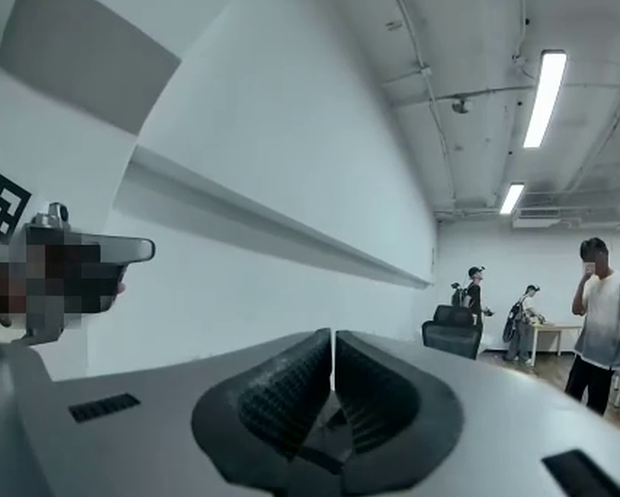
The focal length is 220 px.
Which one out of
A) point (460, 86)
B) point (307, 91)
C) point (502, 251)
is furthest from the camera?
point (502, 251)

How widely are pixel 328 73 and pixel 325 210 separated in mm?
869

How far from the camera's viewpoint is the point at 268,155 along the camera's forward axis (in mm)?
810

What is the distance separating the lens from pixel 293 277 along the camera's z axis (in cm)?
121.1

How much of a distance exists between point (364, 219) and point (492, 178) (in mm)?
3810

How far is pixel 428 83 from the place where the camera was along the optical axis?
1.596 m

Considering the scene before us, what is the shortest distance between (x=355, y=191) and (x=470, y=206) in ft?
15.821

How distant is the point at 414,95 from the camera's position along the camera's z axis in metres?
1.900

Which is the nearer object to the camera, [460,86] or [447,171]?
[460,86]

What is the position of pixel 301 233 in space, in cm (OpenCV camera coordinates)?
(-4.5, -8.0, 123.1)

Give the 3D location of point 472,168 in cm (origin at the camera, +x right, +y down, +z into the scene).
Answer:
(294.2, -141.1, 323.0)

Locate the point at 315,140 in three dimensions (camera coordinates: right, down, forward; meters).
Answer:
(0.020, -0.549, 1.047)

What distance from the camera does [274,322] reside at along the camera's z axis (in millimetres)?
1106

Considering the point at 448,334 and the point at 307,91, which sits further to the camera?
the point at 448,334

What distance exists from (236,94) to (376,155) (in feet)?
4.617

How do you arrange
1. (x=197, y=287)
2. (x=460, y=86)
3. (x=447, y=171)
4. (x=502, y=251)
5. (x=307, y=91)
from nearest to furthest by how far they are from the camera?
(x=197, y=287), (x=307, y=91), (x=460, y=86), (x=447, y=171), (x=502, y=251)

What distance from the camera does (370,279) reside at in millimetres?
2128

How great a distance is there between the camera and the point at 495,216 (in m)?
4.792

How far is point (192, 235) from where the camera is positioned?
75.4cm

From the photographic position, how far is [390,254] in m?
2.093

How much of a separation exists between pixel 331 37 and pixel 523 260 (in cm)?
638.5

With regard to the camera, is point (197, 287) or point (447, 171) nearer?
point (197, 287)

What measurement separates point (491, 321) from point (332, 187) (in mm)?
6040
